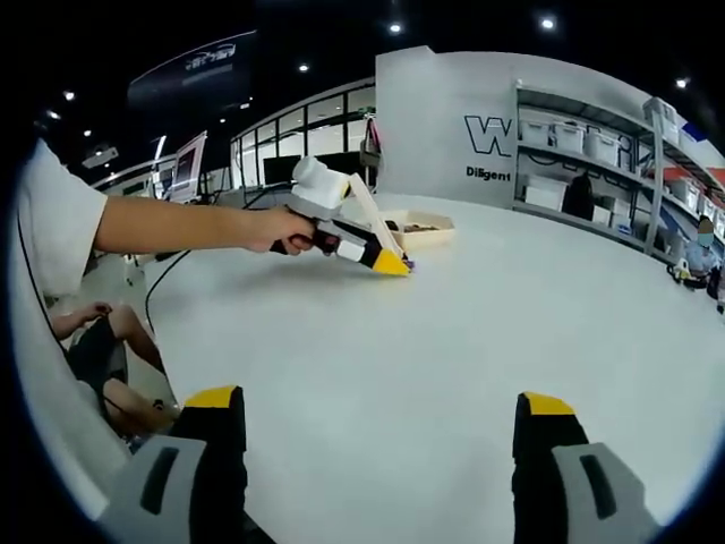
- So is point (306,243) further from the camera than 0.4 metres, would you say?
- no
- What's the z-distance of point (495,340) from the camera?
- 0.20 metres
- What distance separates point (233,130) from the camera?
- 3.83 metres
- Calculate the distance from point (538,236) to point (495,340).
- 0.53 metres
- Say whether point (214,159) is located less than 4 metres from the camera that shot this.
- yes
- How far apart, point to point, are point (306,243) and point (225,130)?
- 5.69 metres
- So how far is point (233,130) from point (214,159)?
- 3.21 metres
